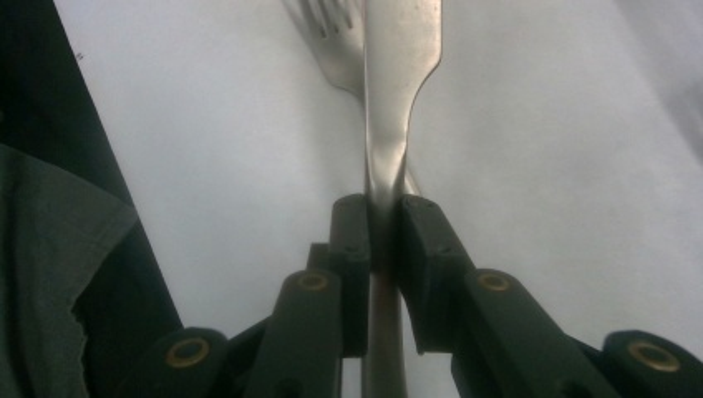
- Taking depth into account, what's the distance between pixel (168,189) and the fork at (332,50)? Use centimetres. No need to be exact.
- Best guess: 9 cm.
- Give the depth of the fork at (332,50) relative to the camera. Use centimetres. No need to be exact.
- Close to 15 cm.
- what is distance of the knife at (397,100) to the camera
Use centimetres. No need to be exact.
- About 9 cm from the camera.
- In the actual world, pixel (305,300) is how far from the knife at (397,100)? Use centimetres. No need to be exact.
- It's about 6 cm.
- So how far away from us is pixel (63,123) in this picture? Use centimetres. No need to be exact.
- It's about 19 cm away.
